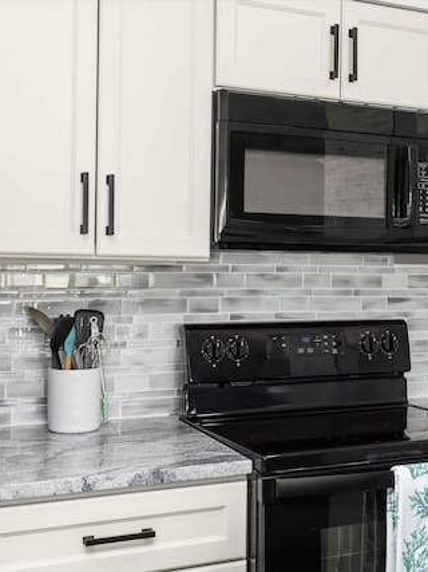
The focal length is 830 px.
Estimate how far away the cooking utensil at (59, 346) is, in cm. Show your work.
Endpoints: (67, 315), (55, 369)
Actual size ≈ 14.3 cm
Apparent size = sqrt((67 - 55)^2 + (369 - 315)^2) = 55 px
Depth = focal length * actual size / apparent size = 830 * 14.3 / 55 = 215.8 cm
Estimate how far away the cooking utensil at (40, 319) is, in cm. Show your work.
Endpoints: (26, 306), (53, 332)
Actual size ≈ 10.0 cm
Apparent size = sqrt((53 - 26)^2 + (332 - 306)^2) = 37 px
Depth = focal length * actual size / apparent size = 830 * 10.0 / 37 = 224.3 cm
